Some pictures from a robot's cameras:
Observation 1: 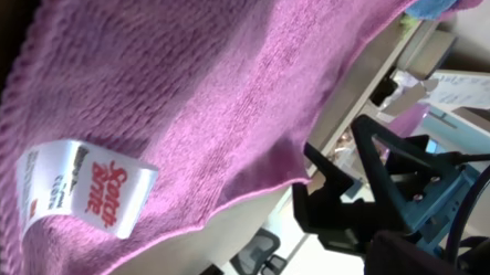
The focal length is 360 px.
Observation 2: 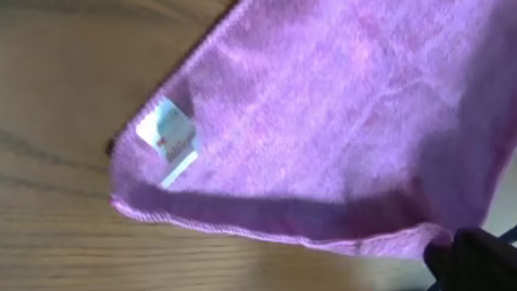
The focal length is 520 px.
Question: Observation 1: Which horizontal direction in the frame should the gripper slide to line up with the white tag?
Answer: left

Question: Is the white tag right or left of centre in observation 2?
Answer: left

